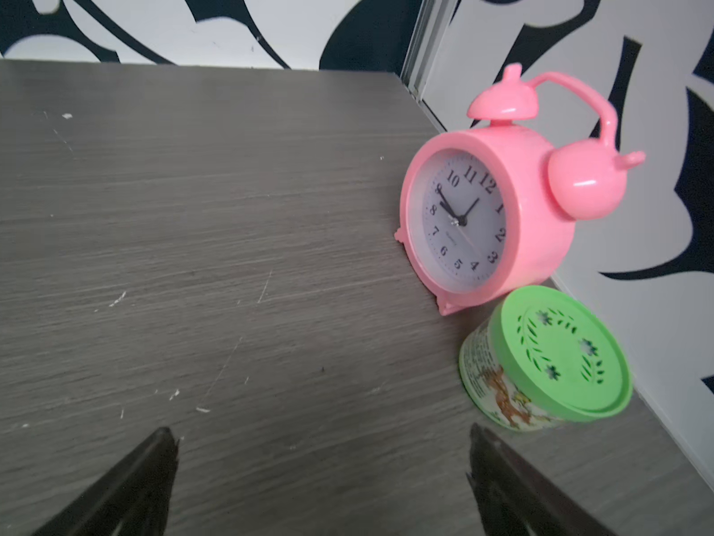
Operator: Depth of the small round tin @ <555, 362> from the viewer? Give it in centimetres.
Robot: It's 16.5 cm away.
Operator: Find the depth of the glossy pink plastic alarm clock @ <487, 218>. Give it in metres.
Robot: Its depth is about 0.194 m.
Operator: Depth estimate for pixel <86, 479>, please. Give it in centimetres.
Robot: I'd say 13.0 cm.
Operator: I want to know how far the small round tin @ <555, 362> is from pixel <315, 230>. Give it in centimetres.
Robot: I get 17.6 cm.
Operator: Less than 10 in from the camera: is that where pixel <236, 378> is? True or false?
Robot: true
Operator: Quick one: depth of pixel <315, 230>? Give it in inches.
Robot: 9.7 in.
